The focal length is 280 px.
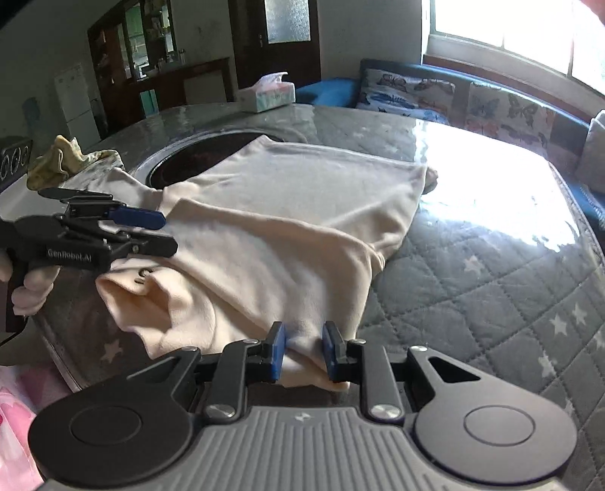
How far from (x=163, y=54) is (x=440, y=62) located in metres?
3.187

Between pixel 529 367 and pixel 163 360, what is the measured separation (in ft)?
0.731

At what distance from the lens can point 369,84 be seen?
1567 mm

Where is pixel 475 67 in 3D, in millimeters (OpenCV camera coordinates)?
(1369, -1553, 1507)

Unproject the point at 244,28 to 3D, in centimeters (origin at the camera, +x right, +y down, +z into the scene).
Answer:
(-55.7, -221.7, 192.4)

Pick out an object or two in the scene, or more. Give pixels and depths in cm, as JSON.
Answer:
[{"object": "counter", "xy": [473, 242], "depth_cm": 23.9}]

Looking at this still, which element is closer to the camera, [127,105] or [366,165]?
[366,165]

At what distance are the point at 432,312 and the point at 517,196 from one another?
0.880 ft

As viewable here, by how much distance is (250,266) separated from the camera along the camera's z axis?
0.219 metres

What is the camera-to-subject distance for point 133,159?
0.475 meters

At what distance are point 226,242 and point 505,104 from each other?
1.878 m

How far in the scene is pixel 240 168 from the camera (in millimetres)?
366

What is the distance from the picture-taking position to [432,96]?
55.70 inches

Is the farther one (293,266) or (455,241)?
(455,241)

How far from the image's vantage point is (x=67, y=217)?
0.540ft

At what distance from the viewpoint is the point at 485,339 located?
0.166 metres

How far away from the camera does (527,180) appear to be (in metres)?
0.338

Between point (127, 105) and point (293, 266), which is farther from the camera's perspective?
point (127, 105)
